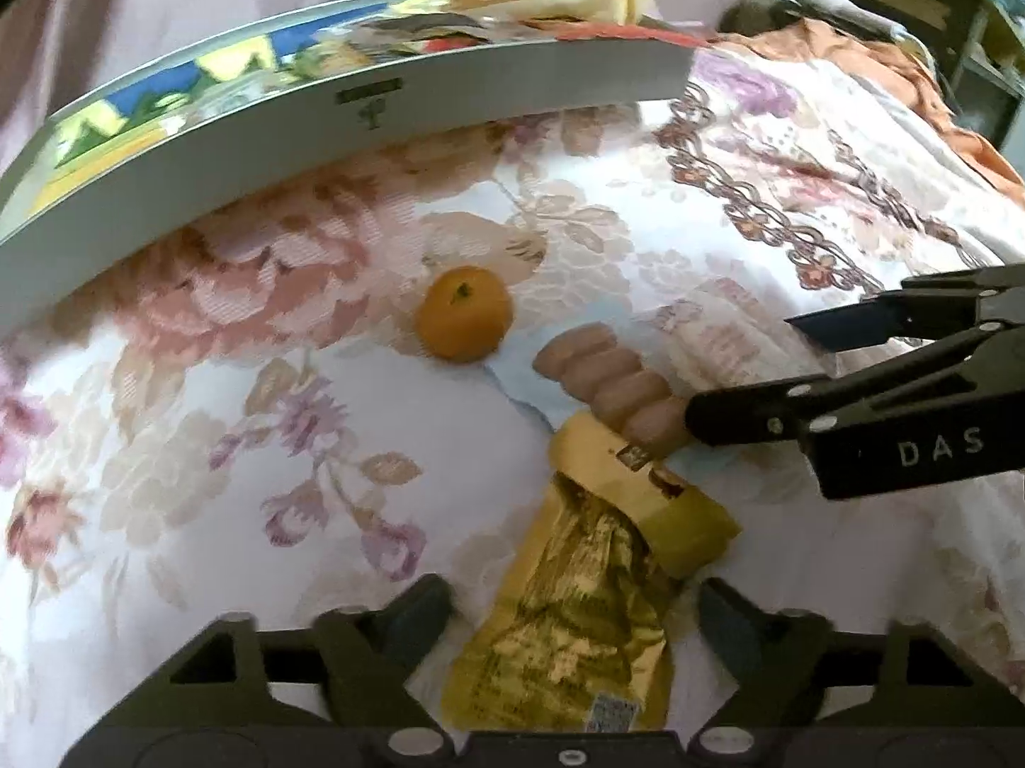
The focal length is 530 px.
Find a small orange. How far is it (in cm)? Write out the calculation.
Position in the image: (462, 323)
Edges: (439, 358), (491, 271)
Size in pixels = √((491 − 439)² + (358 − 271)²) = 101 px
Real size ≈ 3.8 cm
Depth = focal length × real size / size in pixels = 530 × 3.8 / 101 = 19.9 cm
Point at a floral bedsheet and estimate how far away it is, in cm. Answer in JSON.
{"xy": [230, 425], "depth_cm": 16.8}
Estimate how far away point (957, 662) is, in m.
0.065
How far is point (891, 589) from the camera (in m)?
0.163
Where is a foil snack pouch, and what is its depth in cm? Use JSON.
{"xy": [572, 646], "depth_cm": 13.5}
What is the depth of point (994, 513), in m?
0.184
